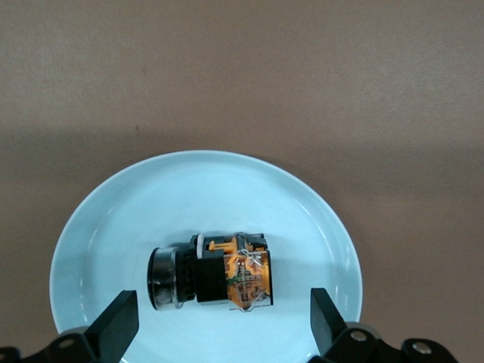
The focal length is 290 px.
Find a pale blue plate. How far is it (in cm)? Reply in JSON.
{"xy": [169, 198], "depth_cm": 17.8}
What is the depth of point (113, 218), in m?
0.179
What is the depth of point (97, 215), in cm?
17.5
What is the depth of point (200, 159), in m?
0.167
